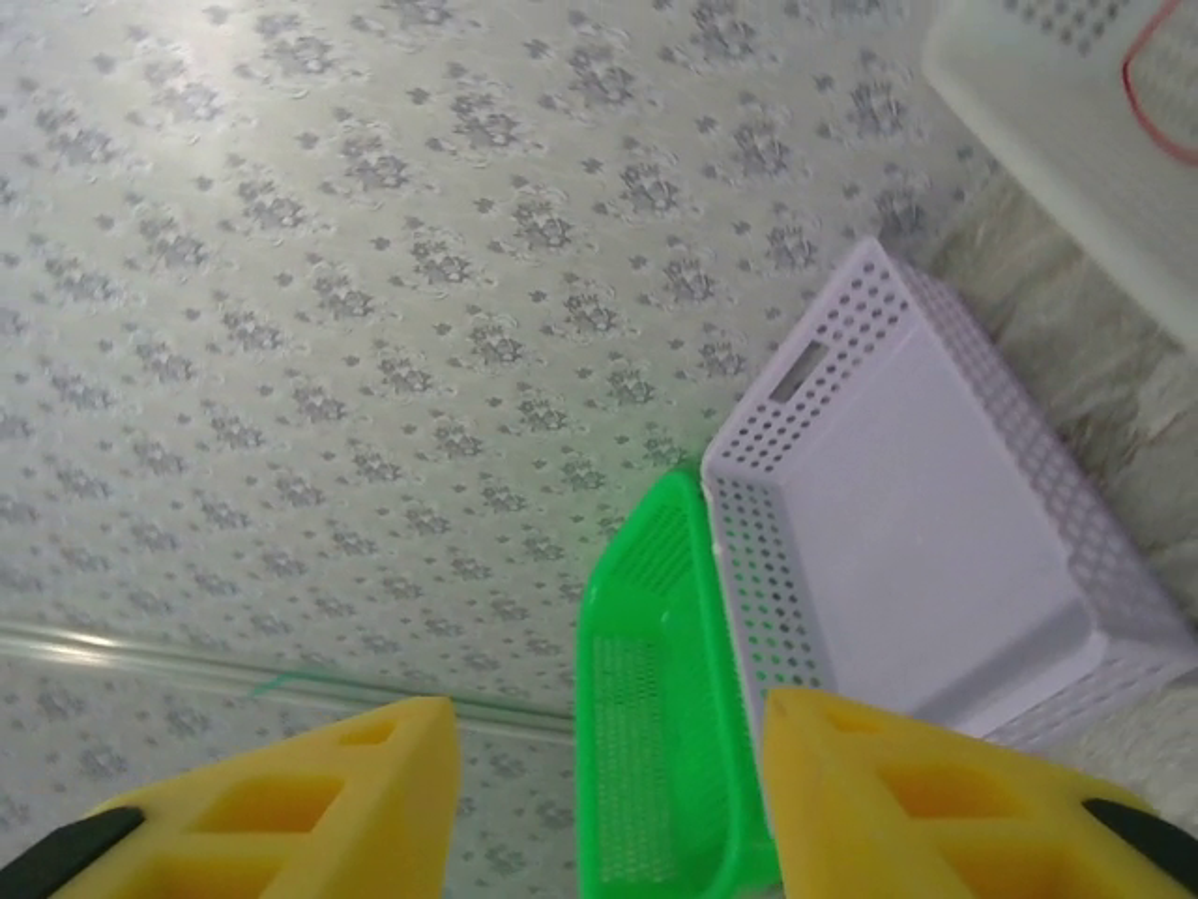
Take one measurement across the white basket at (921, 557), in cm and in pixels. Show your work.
True span ≈ 25.6 cm
Edge pixels: (737, 658), (1055, 436)
Apparent span = √((1055 − 737)² + (658 − 436)²) = 388 px
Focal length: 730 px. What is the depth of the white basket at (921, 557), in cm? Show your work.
Depth = focal length × true span / apparent span = 730 × 25.6 / 388 = 48.2 cm
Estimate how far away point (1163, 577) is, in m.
0.36
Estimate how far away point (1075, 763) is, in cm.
37.3
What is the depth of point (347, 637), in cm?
88.7
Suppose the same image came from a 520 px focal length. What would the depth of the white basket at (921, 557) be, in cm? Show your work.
Depth = focal length × true span / apparent span = 520 × 25.6 / 388 = 34.3 cm
